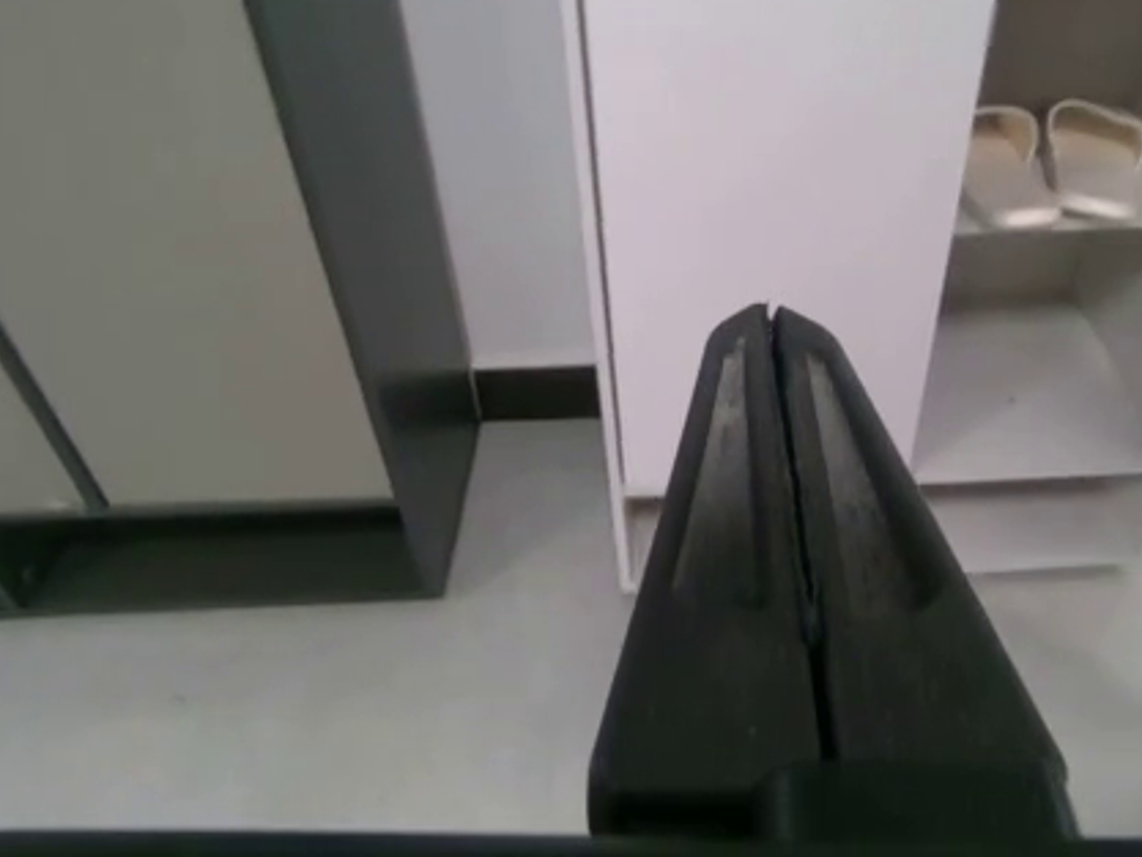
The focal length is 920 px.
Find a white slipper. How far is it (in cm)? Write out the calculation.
Location: (1099, 141)
Edges: (1046, 151), (1140, 169)
Apparent span = √((1140 − 1046)² + (169 − 151)²) = 96 px
True span ≈ 7.5 cm
Depth = focal length × true span / apparent span = 920 × 7.5 / 96 = 71.9 cm
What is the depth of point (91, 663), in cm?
83.5
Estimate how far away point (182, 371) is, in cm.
67.9
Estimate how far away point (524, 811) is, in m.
0.750
